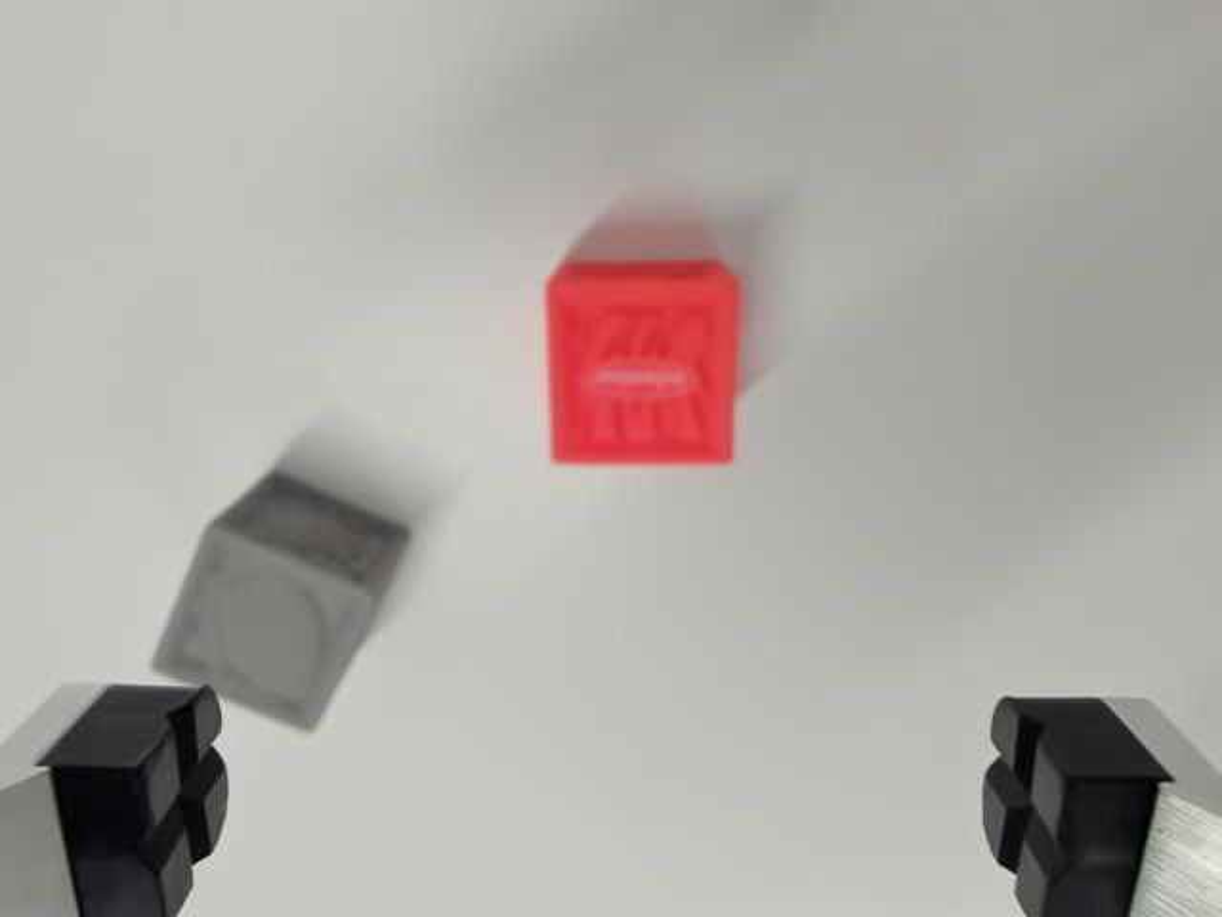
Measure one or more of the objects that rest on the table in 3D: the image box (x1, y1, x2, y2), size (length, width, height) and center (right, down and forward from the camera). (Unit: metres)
- red cube: [548, 262, 739, 464], [0.053, 0.052, 0.053], [0.010, -0.033, 0.298] m
- gray cube: [155, 474, 409, 728], [0.055, 0.055, 0.053], [-0.105, 0.044, 0.326] m

